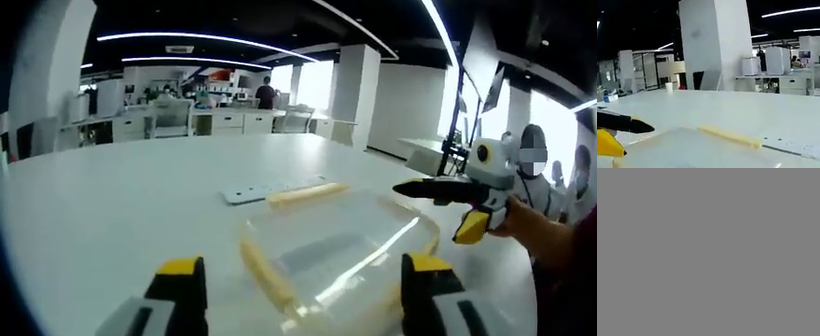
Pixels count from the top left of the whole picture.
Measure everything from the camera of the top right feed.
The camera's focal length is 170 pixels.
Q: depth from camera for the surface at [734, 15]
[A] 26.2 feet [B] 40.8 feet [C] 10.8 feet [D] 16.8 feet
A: [C]
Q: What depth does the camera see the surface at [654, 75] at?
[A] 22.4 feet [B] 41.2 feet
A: [A]
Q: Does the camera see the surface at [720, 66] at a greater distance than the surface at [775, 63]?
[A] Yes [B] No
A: [A]
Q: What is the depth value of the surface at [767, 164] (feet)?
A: 0.5 feet.
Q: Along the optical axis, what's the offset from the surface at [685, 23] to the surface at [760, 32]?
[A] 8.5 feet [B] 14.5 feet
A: [A]
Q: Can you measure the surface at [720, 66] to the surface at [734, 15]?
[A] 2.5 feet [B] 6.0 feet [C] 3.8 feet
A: [C]
